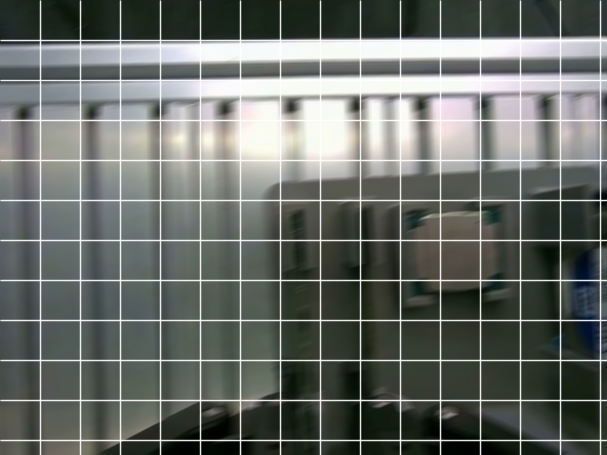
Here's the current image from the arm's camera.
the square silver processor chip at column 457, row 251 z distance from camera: 206 millimeters.
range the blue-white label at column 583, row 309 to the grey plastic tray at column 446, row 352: 75 millimeters.
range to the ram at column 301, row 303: 200 millimeters.
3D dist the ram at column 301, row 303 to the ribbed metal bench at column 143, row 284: 96 millimeters.
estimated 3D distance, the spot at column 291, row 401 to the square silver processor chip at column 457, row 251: 138 millimeters.
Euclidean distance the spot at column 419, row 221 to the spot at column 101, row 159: 190 millimeters.
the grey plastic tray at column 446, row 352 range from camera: 220 millimeters.
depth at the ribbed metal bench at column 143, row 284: 220 millimeters.
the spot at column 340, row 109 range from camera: 228 millimeters.
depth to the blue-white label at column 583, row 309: 199 millimeters.
